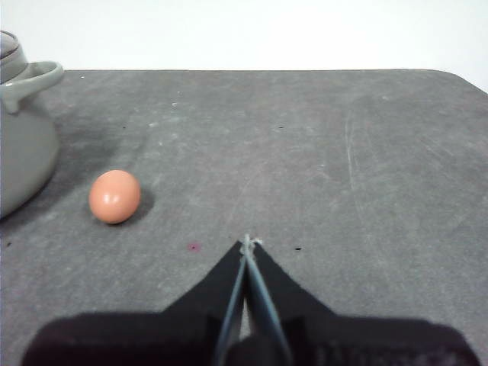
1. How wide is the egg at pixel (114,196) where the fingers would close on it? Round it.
5 centimetres
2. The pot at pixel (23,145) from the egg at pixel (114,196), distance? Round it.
9 centimetres
